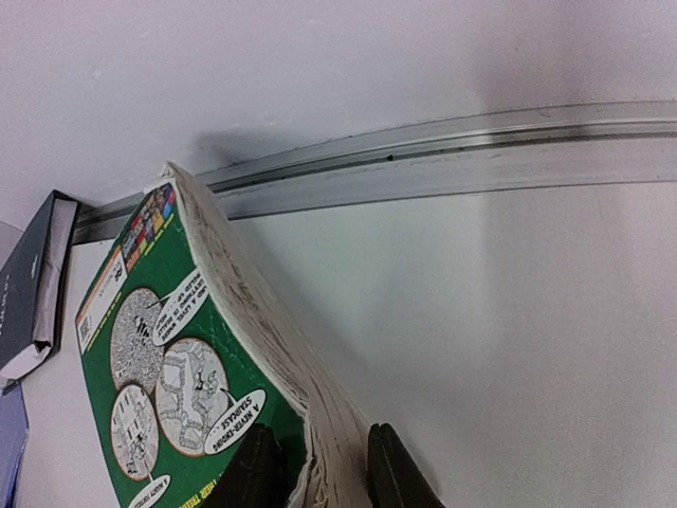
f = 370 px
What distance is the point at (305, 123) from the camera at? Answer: 17.4 cm.
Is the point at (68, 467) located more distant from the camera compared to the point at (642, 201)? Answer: Yes.
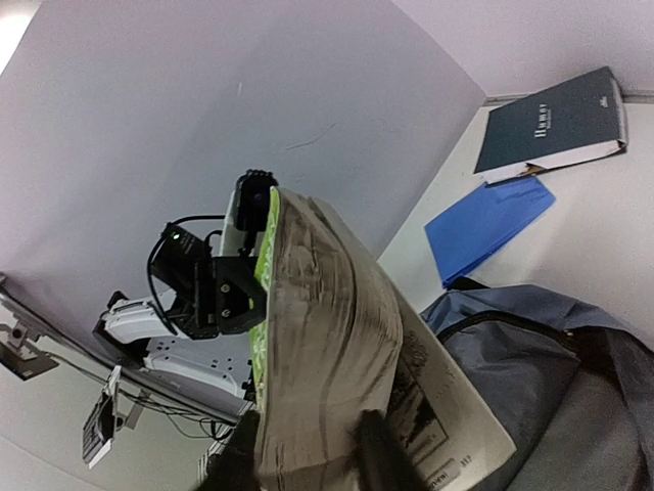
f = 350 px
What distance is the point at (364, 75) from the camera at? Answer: 68.7 cm.
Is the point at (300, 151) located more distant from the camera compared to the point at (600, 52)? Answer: Yes.
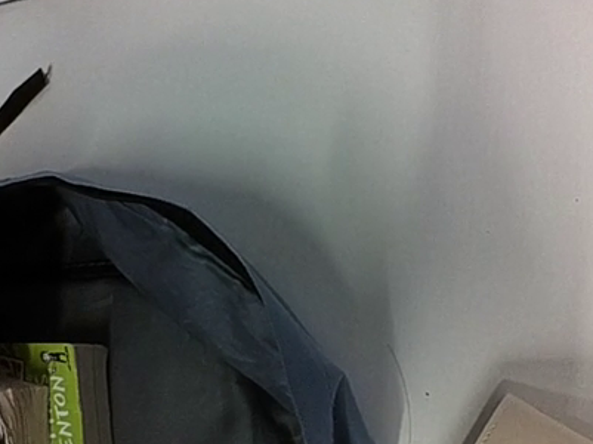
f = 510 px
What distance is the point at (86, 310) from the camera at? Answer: 26.7 cm.
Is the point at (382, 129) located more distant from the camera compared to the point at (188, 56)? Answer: No.
